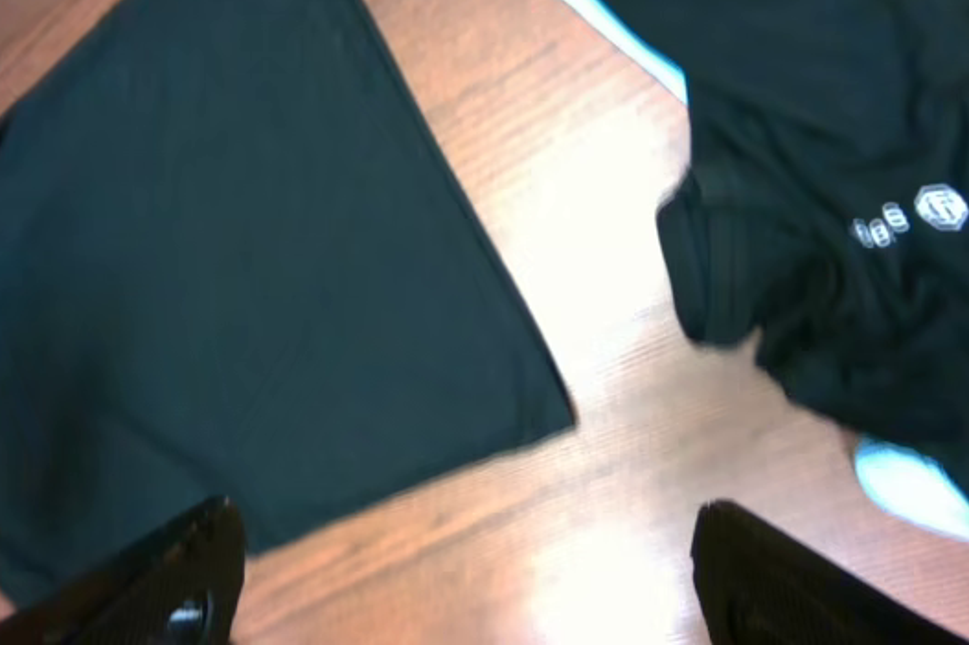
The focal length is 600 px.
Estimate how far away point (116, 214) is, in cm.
52.2
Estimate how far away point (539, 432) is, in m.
0.419
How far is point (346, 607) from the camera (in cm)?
47.4
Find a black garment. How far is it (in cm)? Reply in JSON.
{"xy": [208, 315], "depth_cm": 49.8}
